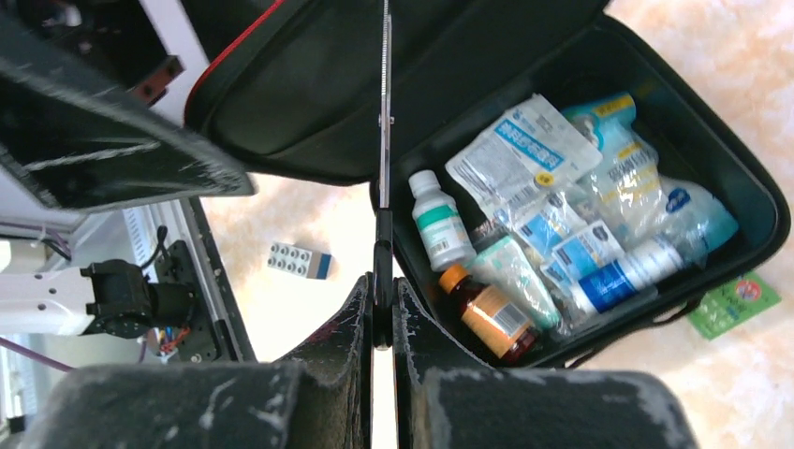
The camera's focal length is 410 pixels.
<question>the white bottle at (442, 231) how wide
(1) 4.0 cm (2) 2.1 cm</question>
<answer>1</answer>
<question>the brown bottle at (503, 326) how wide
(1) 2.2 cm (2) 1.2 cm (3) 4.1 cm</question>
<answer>3</answer>
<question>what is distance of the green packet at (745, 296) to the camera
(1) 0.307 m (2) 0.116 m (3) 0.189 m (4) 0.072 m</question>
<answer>1</answer>
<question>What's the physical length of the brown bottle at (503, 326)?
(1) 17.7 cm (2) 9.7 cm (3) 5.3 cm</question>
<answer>2</answer>
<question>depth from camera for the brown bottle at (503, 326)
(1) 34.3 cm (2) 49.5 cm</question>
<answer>1</answer>
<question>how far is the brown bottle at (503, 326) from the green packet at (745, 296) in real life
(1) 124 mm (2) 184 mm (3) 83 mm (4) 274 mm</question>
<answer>2</answer>
